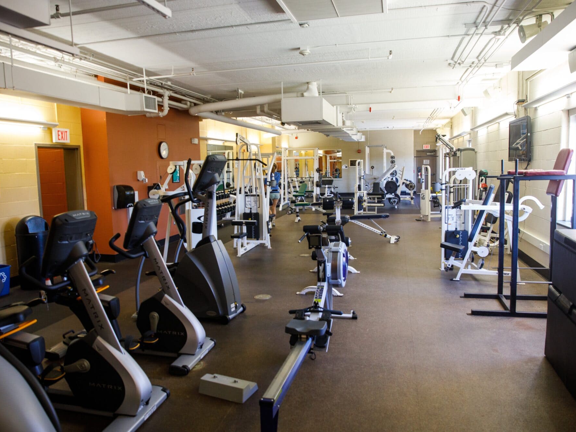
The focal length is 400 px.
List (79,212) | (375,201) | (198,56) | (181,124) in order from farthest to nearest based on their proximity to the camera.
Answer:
(375,201)
(181,124)
(198,56)
(79,212)

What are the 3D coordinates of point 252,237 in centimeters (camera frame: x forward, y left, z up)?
(756, 68, -41)

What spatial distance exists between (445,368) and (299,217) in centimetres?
851

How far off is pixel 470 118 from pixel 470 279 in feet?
21.9

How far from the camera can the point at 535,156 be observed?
598 cm

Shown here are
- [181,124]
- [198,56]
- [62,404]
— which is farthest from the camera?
[181,124]

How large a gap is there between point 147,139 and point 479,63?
18.8ft

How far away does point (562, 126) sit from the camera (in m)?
5.05

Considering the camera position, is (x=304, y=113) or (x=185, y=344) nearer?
(x=185, y=344)

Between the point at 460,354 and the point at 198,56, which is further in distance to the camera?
the point at 198,56

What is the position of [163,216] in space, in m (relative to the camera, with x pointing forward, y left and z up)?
(8.05, 2.52, -0.01)

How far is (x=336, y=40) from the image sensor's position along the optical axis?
15.9 ft

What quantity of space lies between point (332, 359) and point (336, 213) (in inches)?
115

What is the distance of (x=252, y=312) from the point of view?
4.23 metres

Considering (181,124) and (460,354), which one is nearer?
(460,354)

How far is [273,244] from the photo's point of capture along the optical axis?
7975 millimetres

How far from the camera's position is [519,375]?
285cm

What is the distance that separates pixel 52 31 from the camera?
431 cm

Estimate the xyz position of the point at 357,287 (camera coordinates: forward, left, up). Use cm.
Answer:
(503, -88, -91)

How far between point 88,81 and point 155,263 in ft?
13.6

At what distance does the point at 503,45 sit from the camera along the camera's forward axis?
5.28 m

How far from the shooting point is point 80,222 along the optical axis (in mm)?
2137

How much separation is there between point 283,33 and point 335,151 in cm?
1445
